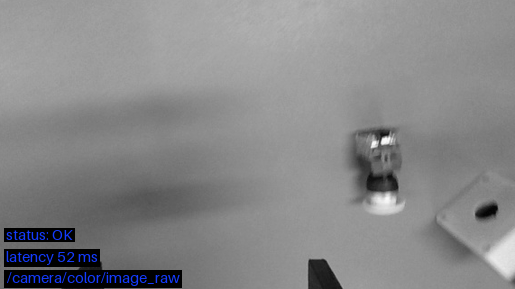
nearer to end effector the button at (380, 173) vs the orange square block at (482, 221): The button.
